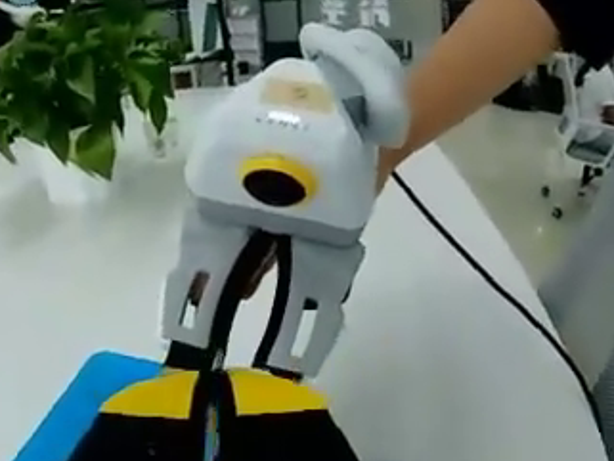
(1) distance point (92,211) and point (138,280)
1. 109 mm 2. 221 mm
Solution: 2. 221 mm
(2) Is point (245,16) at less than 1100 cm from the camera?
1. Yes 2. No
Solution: 1. Yes
